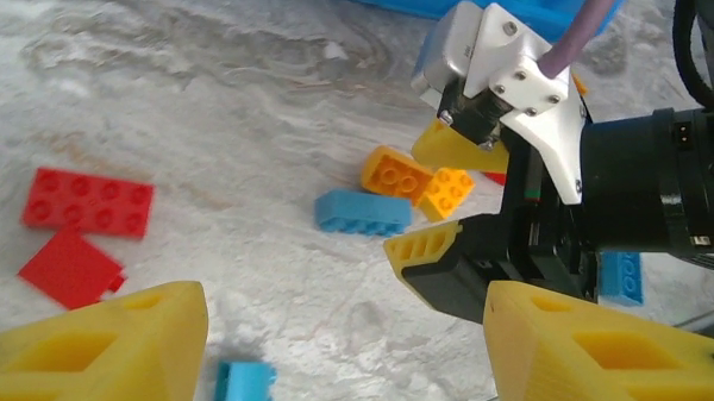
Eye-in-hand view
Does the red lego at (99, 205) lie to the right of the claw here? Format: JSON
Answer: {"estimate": false}
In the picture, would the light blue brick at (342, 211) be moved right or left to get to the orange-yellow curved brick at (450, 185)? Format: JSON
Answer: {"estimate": "right"}
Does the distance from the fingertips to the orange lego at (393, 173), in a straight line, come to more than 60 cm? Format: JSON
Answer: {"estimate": false}
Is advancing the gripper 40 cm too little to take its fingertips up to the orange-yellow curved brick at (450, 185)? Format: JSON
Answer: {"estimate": false}
